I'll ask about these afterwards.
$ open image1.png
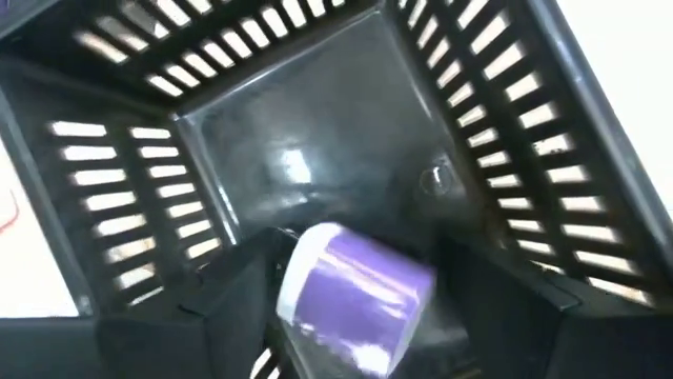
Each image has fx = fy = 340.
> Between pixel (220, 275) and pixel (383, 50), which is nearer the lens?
Pixel (220, 275).
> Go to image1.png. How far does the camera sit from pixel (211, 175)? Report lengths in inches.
5.4 inches.
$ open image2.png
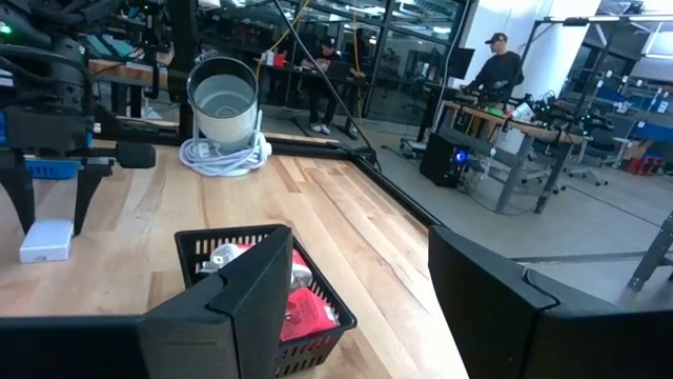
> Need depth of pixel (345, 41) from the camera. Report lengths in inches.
154.1 inches.
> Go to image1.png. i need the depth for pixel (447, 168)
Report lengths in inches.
4.7 inches.
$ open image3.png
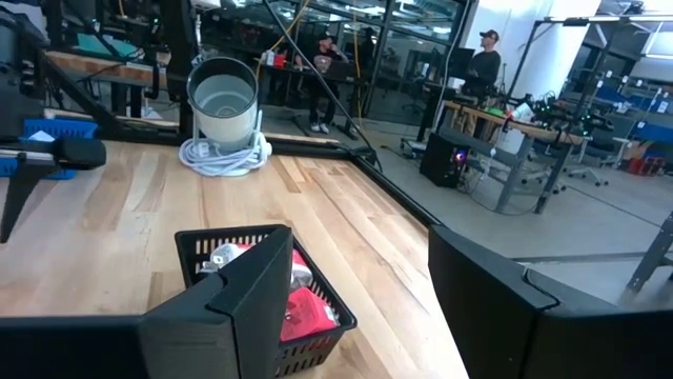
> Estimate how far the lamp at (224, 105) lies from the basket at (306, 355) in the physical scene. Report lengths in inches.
18.8 inches.
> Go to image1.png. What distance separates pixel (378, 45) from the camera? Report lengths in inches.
5.1 inches.
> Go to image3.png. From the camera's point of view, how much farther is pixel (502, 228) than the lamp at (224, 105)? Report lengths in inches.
82.0 inches.
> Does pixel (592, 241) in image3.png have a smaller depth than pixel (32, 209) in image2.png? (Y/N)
N.
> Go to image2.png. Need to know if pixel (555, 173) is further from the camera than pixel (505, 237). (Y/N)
Y.
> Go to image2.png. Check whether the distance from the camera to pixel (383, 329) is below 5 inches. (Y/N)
N.
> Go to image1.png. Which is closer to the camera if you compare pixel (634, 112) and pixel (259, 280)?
Pixel (259, 280).
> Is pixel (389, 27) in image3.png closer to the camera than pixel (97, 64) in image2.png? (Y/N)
N.
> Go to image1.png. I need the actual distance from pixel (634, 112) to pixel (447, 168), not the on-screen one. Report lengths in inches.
2.5 inches.
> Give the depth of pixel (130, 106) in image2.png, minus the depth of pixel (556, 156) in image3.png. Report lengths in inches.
-31.8 inches.
